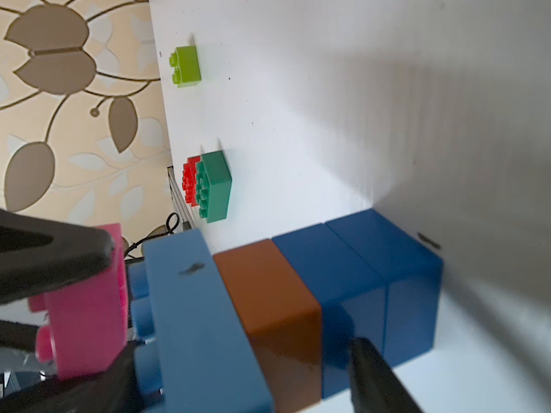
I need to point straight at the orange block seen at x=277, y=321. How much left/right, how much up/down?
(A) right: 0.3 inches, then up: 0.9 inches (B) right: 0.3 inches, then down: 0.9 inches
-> A
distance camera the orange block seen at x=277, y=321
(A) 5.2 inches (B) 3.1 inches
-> B
